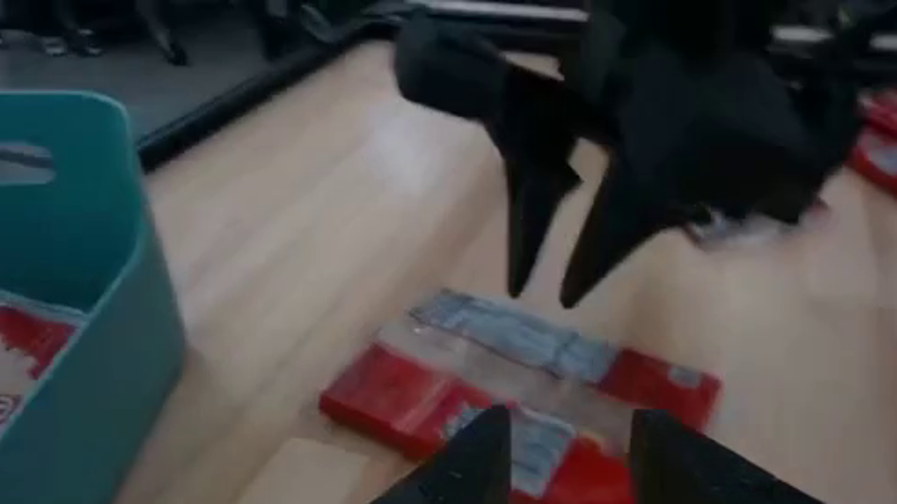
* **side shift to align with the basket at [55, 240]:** left: 0.244 metres
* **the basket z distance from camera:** 0.291 metres
